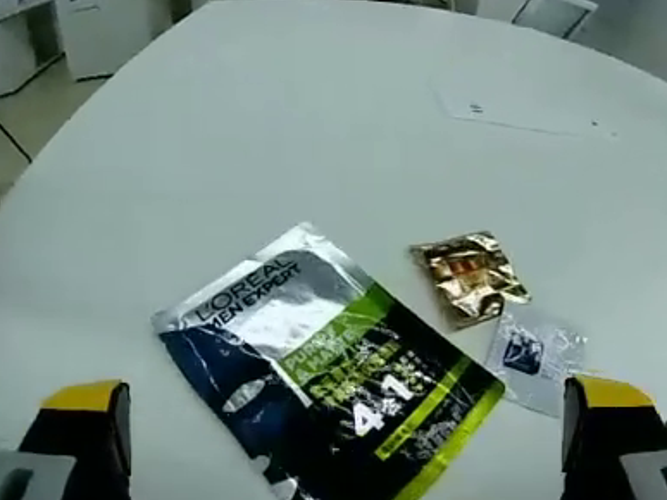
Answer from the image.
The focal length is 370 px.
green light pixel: not in view
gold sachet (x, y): column 471, row 276
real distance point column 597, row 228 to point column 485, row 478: 9.1 inches
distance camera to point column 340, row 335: 7.5 inches
